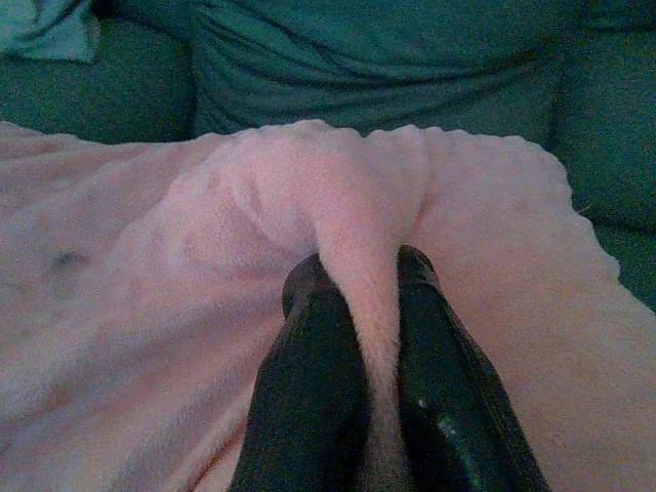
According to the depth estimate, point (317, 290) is 0.068 meters from the camera.
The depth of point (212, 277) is 0.108 meters.
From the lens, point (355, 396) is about 0.058 meters away.
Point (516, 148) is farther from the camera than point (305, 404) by 0.131 meters.
